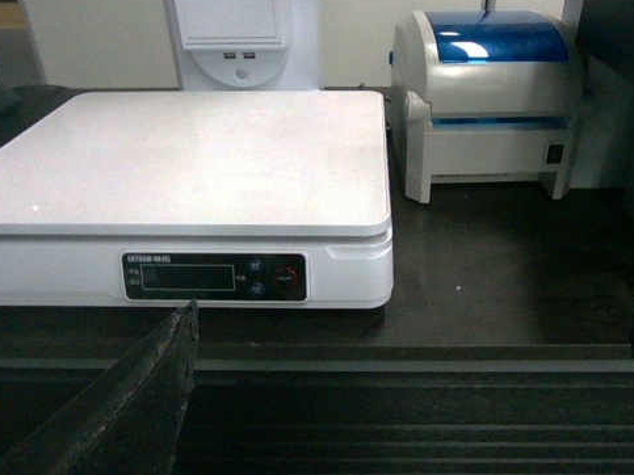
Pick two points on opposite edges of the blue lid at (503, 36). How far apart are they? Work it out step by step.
Real size ≈ 11.9 cm
Edge pixels: (435, 36), (561, 36)
Size in pixels = 561 − 435 = 126 px
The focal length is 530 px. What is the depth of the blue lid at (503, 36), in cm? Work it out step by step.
Depth = focal length × real size / size in pixels = 530 × 11.9 / 126 = 50.1 cm
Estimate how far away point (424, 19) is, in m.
0.550
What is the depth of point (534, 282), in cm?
45.0
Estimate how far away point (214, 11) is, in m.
0.599
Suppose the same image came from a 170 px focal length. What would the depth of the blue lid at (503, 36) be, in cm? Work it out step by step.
Depth = focal length × real size / size in pixels = 170 × 11.9 / 126 = 16.1 cm
